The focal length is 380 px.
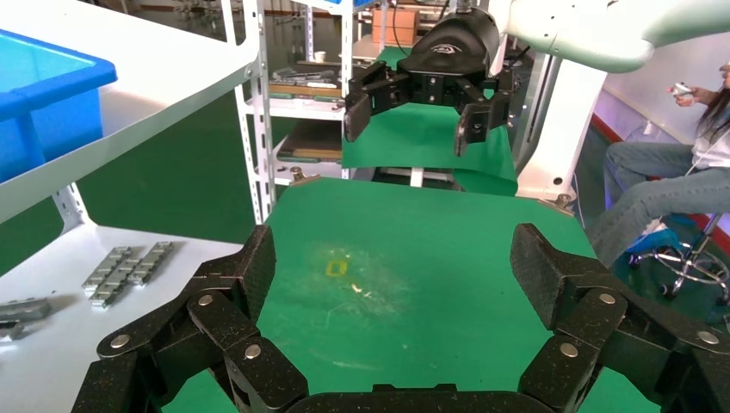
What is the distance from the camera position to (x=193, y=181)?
96.09 inches

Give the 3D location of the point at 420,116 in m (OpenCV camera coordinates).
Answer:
(0.199, -0.346, 1.369)

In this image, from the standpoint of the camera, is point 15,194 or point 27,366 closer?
point 15,194

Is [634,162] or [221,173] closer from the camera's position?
[634,162]

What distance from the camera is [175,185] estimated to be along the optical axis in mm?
2391

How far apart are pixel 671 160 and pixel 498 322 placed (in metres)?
1.937

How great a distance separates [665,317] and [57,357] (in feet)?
2.451

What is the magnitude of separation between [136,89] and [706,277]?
2649 mm

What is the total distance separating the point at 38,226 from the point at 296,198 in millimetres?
1870

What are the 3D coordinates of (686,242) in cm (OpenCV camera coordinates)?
(190.5, 18.5, 220.5)

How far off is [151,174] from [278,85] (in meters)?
1.374

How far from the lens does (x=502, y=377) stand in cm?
45.4

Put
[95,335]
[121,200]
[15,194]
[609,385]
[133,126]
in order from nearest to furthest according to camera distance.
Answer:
[15,194] → [133,126] → [609,385] → [95,335] → [121,200]

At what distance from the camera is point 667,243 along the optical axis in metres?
2.054

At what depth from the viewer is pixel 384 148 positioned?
4.655 ft

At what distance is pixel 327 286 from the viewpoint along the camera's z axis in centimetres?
56.5

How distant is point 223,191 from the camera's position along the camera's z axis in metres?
2.364

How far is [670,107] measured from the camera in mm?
2819

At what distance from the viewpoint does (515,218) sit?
752mm

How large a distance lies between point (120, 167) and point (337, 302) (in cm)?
263.3

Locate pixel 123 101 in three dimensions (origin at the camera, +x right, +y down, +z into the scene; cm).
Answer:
(-28.3, -12.8, 43.3)

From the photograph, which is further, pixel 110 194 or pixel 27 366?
pixel 110 194

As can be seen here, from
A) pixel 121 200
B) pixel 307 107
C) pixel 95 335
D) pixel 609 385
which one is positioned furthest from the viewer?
pixel 121 200
